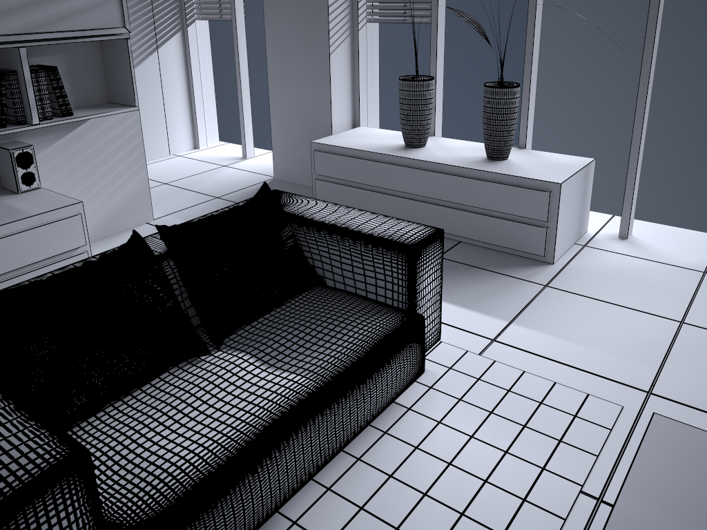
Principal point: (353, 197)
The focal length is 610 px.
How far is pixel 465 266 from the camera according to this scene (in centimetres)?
322

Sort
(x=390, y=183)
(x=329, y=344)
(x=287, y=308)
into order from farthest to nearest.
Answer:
(x=390, y=183), (x=287, y=308), (x=329, y=344)

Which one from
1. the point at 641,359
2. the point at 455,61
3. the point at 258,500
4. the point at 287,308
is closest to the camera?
the point at 258,500

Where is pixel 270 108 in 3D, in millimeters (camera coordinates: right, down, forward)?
(-632, -679, 4623)

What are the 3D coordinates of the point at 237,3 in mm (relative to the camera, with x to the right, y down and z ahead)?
(-949, -1589, 4992)

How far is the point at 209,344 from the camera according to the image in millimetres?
2002

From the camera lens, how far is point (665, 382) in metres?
2.25

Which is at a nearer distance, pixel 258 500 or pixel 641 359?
pixel 258 500

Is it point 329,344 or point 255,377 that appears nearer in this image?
point 255,377

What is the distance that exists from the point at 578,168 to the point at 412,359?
5.82 feet

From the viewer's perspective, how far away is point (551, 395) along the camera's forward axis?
2.19 m

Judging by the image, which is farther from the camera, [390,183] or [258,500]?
[390,183]

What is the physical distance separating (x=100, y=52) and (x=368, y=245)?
2.19 metres

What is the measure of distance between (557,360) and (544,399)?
275 mm

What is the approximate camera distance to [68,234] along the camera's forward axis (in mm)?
2895

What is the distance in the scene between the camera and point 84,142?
11.4 ft

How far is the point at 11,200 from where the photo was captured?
298 centimetres

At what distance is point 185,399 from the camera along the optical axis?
67.8 inches

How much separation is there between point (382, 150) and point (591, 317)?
5.27ft

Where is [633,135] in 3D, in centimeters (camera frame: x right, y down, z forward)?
(154, -34, 336)

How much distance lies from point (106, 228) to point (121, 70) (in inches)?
38.1

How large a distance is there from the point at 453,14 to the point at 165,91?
9.73 m

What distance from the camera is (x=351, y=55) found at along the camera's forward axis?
4337 millimetres
